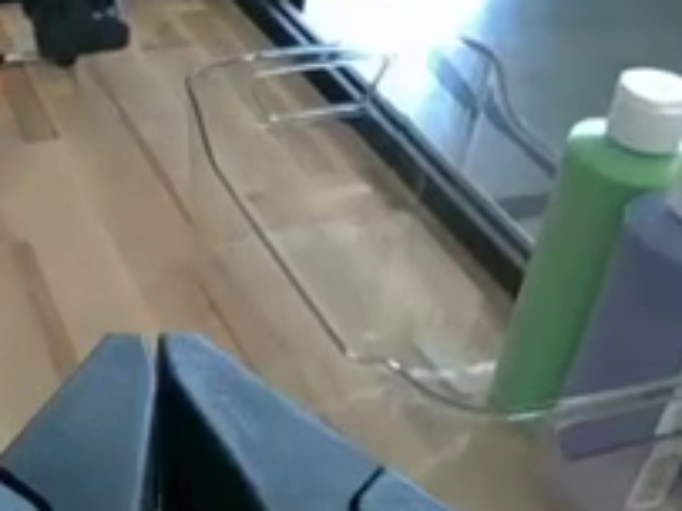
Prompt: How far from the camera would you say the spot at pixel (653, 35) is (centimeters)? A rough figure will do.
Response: Approximately 290 cm.

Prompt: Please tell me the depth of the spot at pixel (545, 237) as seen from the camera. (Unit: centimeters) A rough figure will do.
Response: That's 47 cm.

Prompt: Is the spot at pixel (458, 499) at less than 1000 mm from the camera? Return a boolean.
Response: True

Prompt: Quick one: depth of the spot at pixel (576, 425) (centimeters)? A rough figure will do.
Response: About 45 cm from the camera.

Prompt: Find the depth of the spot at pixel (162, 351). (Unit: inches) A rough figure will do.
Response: 4 in or so.

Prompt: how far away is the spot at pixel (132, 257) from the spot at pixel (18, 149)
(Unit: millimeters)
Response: The distance is about 124 mm.

